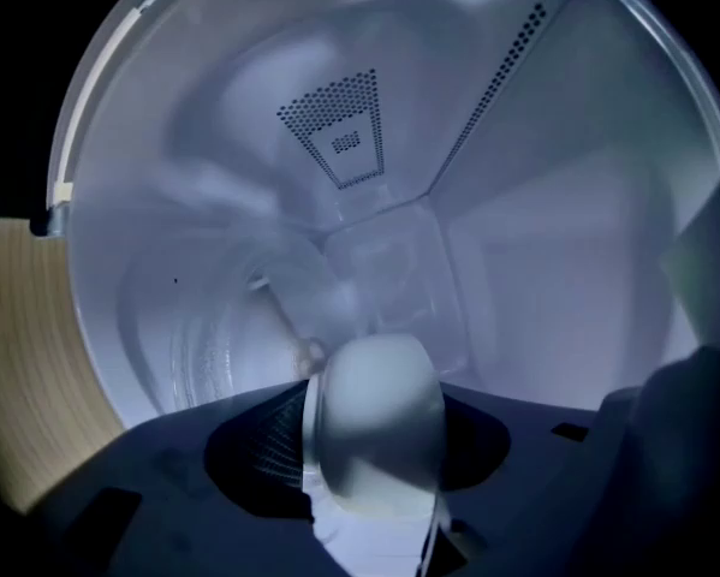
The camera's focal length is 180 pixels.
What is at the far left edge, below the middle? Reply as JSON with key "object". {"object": "wood-grain surface"}
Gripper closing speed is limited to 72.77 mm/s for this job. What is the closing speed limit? 72.77 mm/s
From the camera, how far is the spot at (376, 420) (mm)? It's about 67 millimeters away.
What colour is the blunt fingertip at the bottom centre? The fingertip is white.
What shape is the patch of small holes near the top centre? It is roughly a trapezoid, wider at the top.
